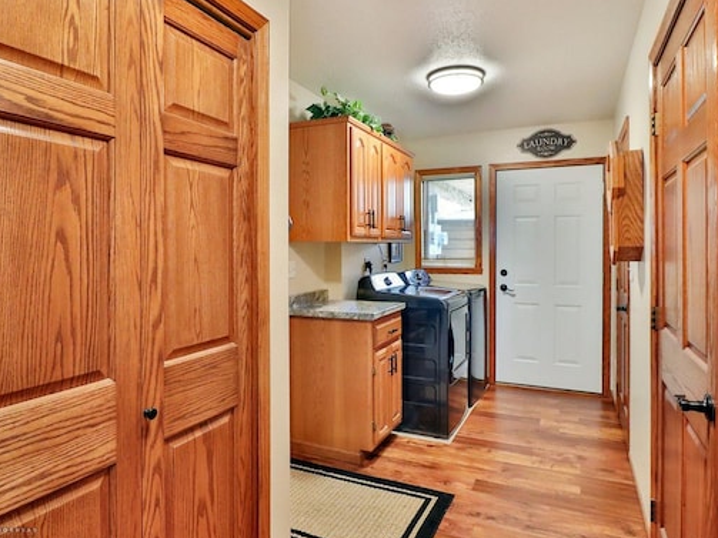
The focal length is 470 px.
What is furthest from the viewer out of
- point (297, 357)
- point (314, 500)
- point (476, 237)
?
point (476, 237)

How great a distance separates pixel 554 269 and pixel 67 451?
3889mm

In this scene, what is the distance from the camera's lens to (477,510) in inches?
89.2

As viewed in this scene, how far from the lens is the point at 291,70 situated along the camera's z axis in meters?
2.87

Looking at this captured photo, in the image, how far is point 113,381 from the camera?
112cm

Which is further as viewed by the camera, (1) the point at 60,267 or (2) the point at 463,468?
(2) the point at 463,468

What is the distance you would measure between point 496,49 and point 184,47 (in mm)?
1853

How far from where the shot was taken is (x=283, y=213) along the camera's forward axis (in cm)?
167

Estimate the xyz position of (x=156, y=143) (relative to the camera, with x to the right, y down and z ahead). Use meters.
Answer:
(-0.52, -0.32, 1.20)

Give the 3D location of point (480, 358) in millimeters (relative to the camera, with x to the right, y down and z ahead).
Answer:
(1083, 800, 4218)

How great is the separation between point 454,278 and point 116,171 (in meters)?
3.63

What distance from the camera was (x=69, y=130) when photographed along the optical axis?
39.6 inches

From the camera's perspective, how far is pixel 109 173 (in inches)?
42.9

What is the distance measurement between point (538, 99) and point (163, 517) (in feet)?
11.0

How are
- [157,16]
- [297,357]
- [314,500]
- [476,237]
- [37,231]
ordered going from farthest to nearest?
[476,237], [297,357], [314,500], [157,16], [37,231]

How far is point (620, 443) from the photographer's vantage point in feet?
9.89

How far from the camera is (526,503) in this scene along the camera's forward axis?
2.33 m

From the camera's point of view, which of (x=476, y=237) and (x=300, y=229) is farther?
(x=476, y=237)

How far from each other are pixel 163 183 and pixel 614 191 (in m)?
1.93

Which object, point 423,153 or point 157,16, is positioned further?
point 423,153

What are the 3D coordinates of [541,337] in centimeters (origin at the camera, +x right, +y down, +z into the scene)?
(161, 60, 417)

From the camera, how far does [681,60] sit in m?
1.38

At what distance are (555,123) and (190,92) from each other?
11.6ft
